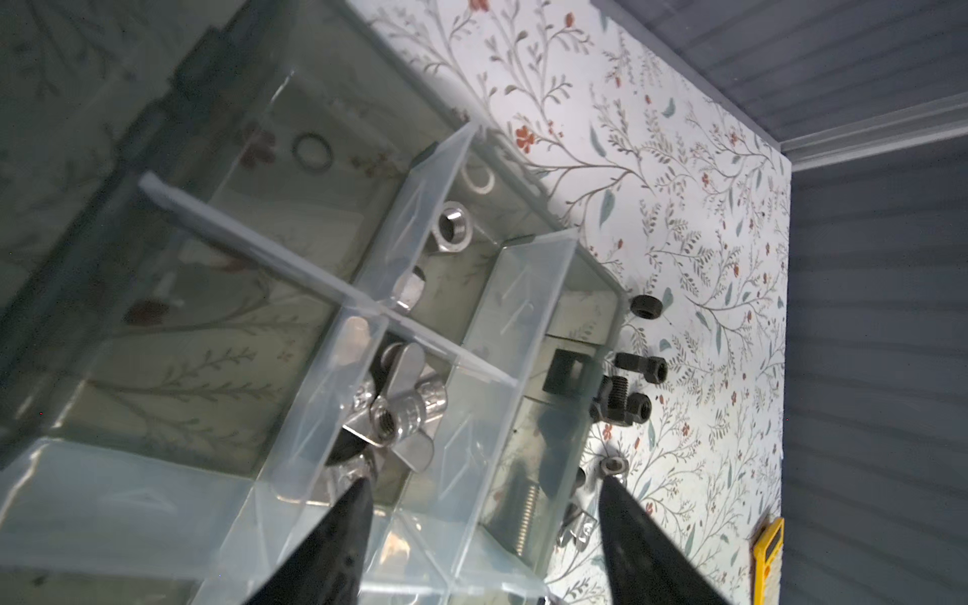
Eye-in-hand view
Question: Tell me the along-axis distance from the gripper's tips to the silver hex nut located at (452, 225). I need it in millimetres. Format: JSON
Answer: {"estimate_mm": 115}

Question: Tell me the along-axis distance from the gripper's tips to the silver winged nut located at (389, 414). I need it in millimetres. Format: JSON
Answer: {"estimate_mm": 50}

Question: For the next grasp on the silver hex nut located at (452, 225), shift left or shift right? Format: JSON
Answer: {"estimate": "left"}

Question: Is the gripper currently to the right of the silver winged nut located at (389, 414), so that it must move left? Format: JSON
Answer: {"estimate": true}

